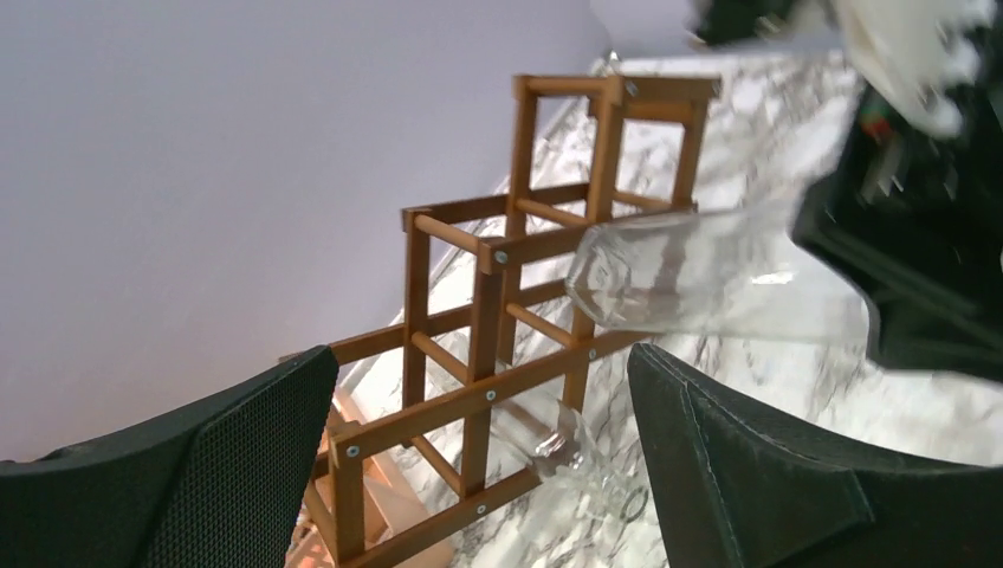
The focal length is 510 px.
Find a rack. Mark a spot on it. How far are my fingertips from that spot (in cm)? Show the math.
Where the fingertips would meet: pixel (481, 355), depth ≈ 14.9 cm
Rack: pixel (666, 99), depth ≈ 37.0 cm
Ahead = object depth - fingertip depth = 37.0 - 14.9 = 22.1 cm
Right of the fingertips ≈ 12.3 cm
Down from the fingertips ≈ -15.7 cm
Straight-line distance = √(ahead² + right² + down²) = √(22.1² + 12.3² + (-15.7)²) = 29.8 cm
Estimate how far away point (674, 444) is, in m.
0.113
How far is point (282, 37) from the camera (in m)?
0.568
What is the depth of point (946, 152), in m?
0.120
